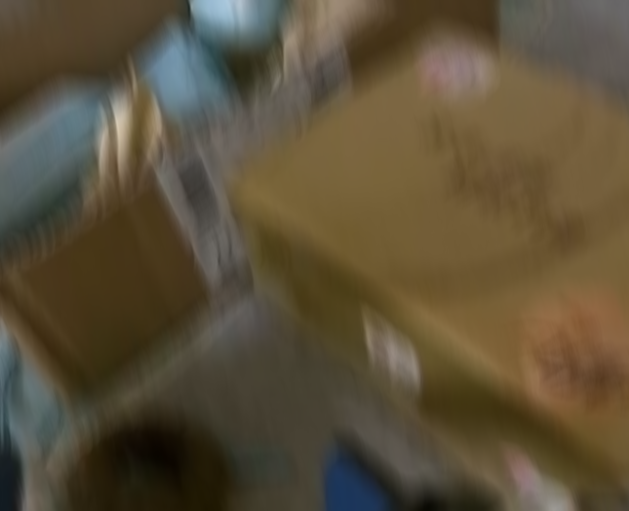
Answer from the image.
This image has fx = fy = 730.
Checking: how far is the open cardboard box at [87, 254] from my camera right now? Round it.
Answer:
approx. 19 cm
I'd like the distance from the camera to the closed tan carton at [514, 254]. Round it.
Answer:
approx. 16 cm
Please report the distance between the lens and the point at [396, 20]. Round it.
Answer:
approx. 23 cm
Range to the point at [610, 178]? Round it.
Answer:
approx. 17 cm
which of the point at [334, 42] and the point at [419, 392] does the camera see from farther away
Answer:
the point at [334, 42]
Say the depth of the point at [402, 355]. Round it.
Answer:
approx. 17 cm
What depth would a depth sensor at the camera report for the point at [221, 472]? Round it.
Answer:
approx. 19 cm
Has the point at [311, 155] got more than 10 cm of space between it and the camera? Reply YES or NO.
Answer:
YES
